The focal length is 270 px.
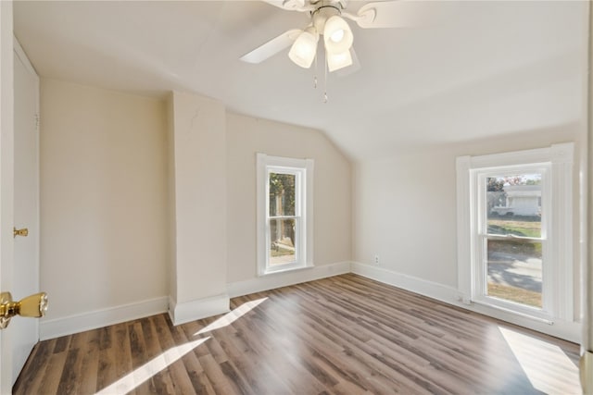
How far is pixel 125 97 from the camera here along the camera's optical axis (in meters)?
2.81

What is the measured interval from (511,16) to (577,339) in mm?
2776

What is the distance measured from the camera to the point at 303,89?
2.71 m

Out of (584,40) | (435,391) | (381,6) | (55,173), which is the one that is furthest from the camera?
(55,173)

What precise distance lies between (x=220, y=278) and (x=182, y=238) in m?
0.65

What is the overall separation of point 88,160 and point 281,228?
95.2 inches

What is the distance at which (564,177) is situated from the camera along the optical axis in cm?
242

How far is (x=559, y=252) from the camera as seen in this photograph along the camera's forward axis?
246 centimetres

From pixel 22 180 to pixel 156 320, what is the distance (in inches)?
68.3

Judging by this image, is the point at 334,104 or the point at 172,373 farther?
the point at 334,104

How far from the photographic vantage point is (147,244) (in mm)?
2938

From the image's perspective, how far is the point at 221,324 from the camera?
274cm

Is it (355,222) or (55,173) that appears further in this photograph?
(355,222)

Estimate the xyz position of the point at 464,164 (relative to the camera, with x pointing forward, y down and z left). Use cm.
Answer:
(313, -39, -199)

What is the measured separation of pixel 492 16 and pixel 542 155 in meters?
1.66

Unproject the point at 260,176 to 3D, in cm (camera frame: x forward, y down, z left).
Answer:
(367, -29, 49)

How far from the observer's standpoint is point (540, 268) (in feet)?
8.64

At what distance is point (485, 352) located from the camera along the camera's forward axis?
2.22 m

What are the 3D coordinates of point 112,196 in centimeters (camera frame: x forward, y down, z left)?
(275, -1, 190)

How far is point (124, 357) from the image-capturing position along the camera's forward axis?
2.18 m

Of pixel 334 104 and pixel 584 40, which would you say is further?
pixel 334 104

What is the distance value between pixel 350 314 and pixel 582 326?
9.17 feet

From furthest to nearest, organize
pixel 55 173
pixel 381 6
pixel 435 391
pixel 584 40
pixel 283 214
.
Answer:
pixel 283 214
pixel 55 173
pixel 435 391
pixel 381 6
pixel 584 40
